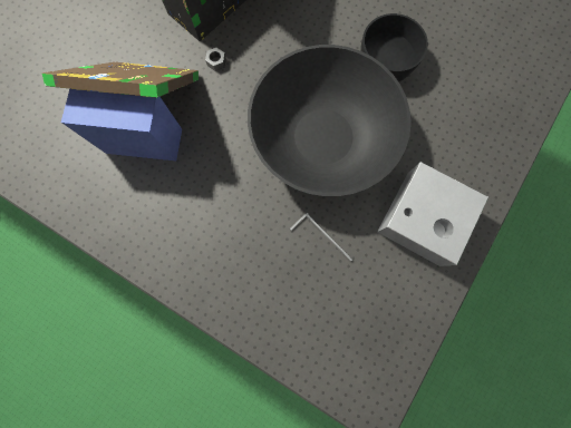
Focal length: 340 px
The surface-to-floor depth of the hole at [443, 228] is 1.6 cm.
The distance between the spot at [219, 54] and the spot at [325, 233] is 22.5 cm.
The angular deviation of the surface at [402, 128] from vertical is 23 degrees.
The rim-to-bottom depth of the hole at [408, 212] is 1.3 cm.
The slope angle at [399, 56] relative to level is 0 degrees.
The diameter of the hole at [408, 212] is 0.8 cm.
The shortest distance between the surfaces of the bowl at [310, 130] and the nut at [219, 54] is 6.8 cm.
